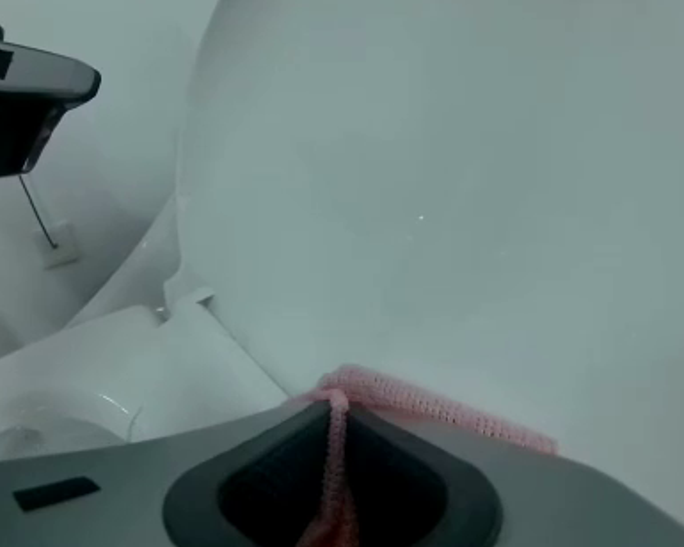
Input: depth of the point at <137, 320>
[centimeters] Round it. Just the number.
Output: 19
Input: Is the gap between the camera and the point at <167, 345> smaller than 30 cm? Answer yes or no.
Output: yes
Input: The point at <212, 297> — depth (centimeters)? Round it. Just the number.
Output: 20
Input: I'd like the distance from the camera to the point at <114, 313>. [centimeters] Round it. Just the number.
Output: 20
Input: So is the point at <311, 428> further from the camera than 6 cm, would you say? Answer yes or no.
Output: yes
